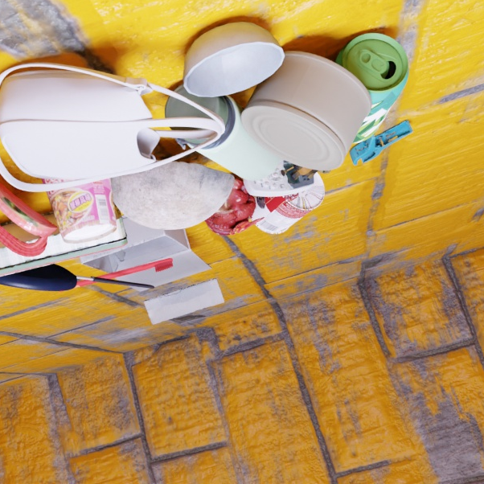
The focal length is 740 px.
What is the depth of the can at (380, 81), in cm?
88.2
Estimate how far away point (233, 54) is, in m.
0.737
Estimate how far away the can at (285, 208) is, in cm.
125.1
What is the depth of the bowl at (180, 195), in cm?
100.4
